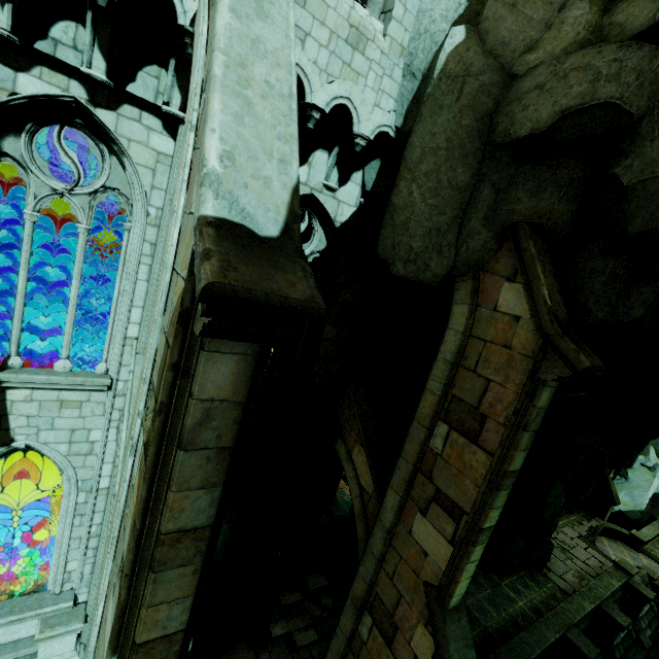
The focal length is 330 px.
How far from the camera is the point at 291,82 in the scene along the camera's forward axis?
349 cm

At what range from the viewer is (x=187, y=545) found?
10.1 feet

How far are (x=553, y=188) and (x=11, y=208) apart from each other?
10.3 m

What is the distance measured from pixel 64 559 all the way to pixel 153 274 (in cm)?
759

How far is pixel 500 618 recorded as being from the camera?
13336mm

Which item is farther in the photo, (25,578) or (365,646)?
(25,578)

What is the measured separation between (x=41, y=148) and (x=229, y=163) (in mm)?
6809

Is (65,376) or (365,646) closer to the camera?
(65,376)

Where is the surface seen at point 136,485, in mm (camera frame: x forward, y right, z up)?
(3793, -2222, -1796)

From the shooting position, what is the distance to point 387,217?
25.1 feet

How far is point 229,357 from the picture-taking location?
2713mm

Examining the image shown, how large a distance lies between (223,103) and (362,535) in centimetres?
967

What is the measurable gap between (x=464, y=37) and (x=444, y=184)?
2669mm

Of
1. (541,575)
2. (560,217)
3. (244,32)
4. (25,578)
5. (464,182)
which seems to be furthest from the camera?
(541,575)

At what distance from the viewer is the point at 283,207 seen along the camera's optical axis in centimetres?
289

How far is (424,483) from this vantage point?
7414 mm

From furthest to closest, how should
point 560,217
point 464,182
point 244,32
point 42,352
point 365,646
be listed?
point 42,352, point 365,646, point 464,182, point 560,217, point 244,32

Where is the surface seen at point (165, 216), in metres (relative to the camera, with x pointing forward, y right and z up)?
(6.74, -3.36, 2.31)

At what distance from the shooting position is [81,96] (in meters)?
5.80

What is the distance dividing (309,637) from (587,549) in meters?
18.5

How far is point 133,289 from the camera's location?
23.1 feet

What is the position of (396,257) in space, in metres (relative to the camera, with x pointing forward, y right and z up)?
(7.57, 1.55, 1.64)

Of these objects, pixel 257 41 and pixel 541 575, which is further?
pixel 541 575
